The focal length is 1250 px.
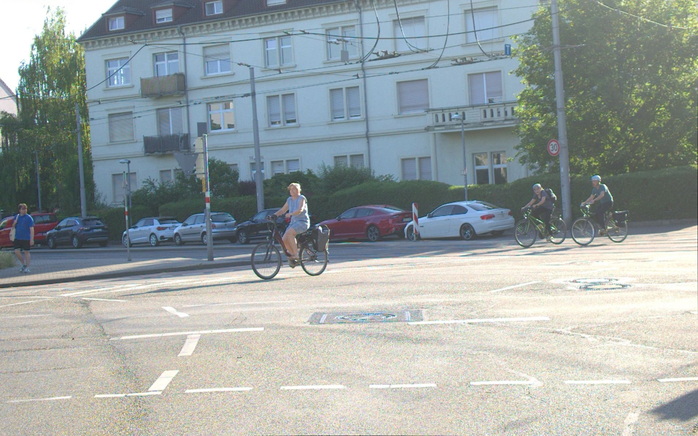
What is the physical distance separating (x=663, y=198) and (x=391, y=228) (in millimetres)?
10711

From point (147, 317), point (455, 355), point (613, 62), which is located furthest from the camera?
point (613, 62)

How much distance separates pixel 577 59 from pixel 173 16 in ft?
123

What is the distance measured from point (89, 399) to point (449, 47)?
61237 mm

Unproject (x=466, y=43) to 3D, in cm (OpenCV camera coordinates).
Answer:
(662, -934, 6876)

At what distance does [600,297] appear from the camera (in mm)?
15706

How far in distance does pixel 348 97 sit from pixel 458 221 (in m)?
28.7

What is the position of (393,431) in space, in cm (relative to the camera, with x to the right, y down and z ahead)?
(29, 137, 790)

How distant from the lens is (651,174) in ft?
143

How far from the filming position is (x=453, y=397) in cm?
896

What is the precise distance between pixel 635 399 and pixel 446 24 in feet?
203

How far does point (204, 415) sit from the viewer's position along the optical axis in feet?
28.0

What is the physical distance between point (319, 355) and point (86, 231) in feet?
187

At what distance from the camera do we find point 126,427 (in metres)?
8.30

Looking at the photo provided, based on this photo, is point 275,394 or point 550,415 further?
point 275,394

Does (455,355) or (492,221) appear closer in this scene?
(455,355)

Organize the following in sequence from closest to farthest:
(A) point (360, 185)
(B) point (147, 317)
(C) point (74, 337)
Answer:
(C) point (74, 337), (B) point (147, 317), (A) point (360, 185)

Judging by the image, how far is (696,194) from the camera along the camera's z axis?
142 feet

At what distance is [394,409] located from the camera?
8.56m

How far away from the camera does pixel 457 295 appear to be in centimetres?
1651

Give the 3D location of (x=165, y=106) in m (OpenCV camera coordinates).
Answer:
(-11.54, -6.80, 79.42)

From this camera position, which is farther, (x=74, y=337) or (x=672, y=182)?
(x=672, y=182)

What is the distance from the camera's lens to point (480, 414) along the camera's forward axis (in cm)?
832
